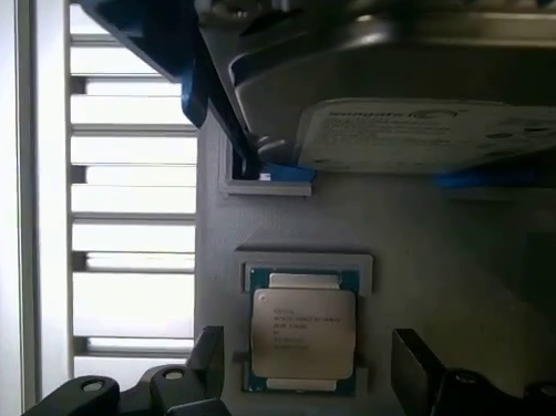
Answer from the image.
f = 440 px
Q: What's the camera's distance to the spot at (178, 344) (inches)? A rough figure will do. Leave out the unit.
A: 8
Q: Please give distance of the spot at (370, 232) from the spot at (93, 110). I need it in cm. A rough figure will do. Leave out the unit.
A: 14
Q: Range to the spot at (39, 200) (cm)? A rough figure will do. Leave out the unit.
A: 20
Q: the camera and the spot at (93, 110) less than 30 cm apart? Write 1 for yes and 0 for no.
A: 1
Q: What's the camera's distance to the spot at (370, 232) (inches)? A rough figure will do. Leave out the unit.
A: 7
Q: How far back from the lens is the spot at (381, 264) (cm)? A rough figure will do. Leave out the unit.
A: 19
